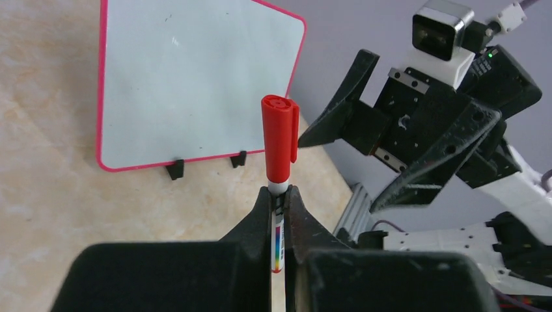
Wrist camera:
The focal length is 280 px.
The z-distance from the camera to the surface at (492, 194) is 37.6 centimeters.
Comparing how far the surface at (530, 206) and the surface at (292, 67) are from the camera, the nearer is the surface at (530, 206).
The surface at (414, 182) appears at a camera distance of 23.6 centimeters.
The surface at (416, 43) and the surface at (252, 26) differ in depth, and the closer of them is the surface at (416, 43).
